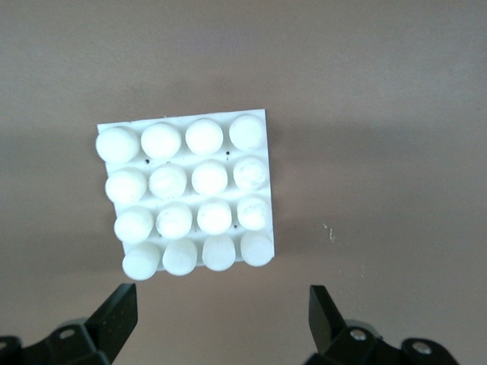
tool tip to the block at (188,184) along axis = 0.081 meters.
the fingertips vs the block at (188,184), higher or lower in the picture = Lower.
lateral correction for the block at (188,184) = Left.
